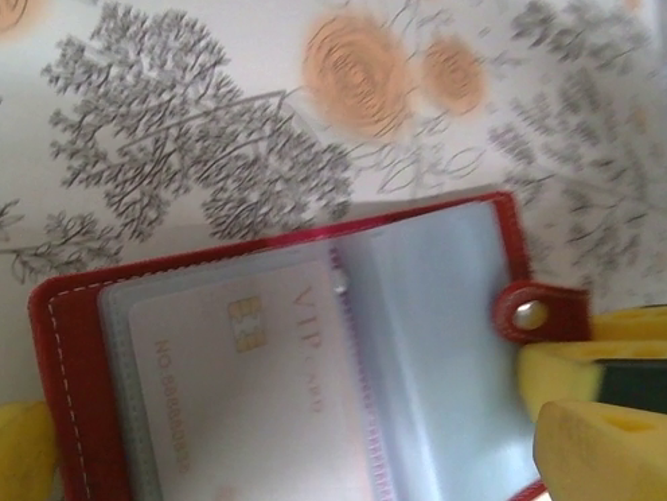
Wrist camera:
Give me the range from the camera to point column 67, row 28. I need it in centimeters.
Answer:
11.9
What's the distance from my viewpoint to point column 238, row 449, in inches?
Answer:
4.6
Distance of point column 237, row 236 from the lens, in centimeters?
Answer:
13.7
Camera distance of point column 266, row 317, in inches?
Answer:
4.9
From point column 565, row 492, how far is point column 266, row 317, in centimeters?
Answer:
6.9
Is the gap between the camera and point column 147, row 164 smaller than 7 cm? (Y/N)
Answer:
N
